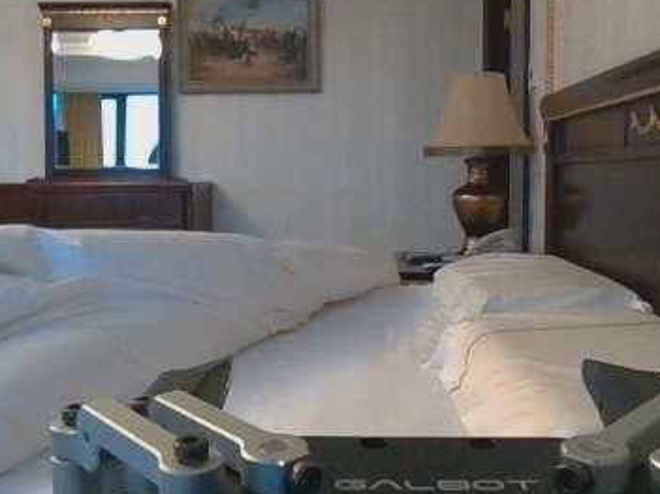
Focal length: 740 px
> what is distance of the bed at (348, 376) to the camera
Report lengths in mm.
1324
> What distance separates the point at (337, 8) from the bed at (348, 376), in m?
3.179
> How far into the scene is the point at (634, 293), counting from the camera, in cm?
157.5
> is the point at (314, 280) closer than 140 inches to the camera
Yep
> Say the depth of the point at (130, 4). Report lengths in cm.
410.9
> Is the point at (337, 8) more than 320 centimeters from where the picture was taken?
Yep
